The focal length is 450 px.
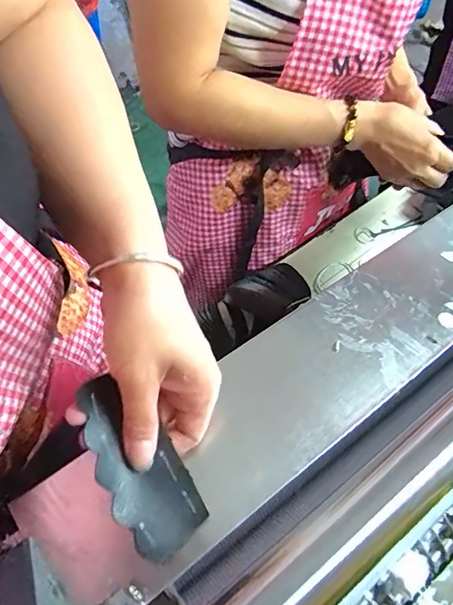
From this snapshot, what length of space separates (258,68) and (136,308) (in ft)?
1.148

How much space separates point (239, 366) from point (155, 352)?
9.8cm

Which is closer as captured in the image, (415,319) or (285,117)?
(415,319)

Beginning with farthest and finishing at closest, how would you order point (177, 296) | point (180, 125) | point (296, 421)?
point (180, 125) → point (296, 421) → point (177, 296)

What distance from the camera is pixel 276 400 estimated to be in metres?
0.332

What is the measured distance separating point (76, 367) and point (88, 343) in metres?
0.024

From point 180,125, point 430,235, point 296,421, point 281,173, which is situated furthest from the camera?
point 281,173

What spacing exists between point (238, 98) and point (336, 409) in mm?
314

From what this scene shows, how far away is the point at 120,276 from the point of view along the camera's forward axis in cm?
26.1

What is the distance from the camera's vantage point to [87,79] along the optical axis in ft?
0.954

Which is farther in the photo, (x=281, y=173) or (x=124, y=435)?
(x=281, y=173)

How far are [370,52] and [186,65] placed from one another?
18.4 cm

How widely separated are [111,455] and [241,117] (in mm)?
347

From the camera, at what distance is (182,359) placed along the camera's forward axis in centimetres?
26.8

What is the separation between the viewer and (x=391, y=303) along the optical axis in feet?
1.263

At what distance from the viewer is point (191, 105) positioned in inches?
17.97

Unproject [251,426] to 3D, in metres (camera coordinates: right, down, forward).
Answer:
(0.018, 0.088, 0.322)

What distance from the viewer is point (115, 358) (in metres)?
0.265

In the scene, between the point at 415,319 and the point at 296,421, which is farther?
the point at 415,319

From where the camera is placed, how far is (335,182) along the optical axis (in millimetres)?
601

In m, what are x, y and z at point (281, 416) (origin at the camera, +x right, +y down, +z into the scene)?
(0.039, 0.082, 0.326)

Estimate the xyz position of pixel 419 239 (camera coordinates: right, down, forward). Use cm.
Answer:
(18.3, -6.0, 43.0)

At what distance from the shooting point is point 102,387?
281mm
